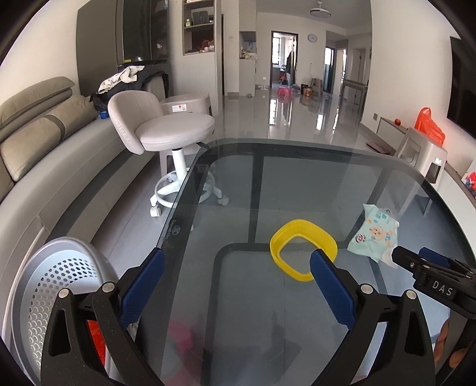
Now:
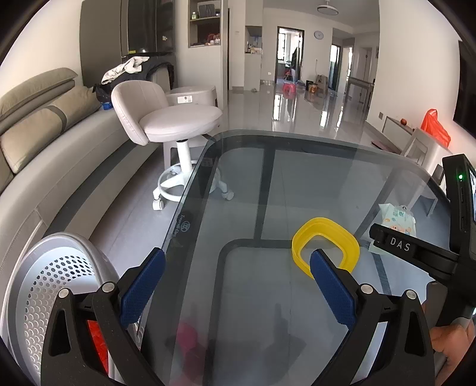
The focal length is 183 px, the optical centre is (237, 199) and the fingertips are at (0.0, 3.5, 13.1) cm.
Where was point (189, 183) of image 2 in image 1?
[181, 189]
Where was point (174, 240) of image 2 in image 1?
[166, 242]
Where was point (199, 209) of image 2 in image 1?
[189, 213]
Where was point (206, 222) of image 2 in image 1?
[202, 227]
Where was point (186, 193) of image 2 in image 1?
[178, 199]
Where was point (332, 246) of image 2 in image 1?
[312, 247]
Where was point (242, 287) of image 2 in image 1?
[237, 290]
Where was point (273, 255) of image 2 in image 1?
[266, 258]
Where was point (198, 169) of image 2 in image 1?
[191, 176]
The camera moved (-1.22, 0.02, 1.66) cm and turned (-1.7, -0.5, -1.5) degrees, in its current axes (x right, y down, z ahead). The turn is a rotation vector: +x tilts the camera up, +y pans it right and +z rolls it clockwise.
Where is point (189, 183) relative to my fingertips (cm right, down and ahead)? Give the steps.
Same point in image 1: (181, 189)
Lens distortion: small
Corrected for the turn = (181, 189) rotated by (1.7, 0.5, 1.5) degrees = (183, 182)
Disparity in x = 183 - 189 = -6 px, too small to triangulate
Depth ~ 26.7 cm
Right of the camera ~ -7.2 cm
Down from the camera ~ -2.4 cm
Offset = (right, down, depth) - fingertips = (-7.2, -2.4, 26.7) - (0.0, 3.5, 13.1) = (-7.2, -5.9, 13.6) cm
If I closed now, would that point be between the fingertips? no
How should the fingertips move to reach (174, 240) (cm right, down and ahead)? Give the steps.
Same point in image 1: (166, 242)
Lens distortion: small
Corrected for the turn = (166, 242) rotated by (1.7, 0.5, 1.5) degrees = (167, 234)
Disparity in x = 167 - 174 = -7 px, too small to triangulate
Depth ~ 19.3 cm
Right of the camera ~ -7.2 cm
Down from the camera ~ 4.6 cm
Offset = (right, down, depth) - fingertips = (-7.2, 4.6, 19.3) - (0.0, 3.5, 13.1) = (-7.2, 1.1, 6.2) cm
If I closed now, would that point be between the fingertips? no
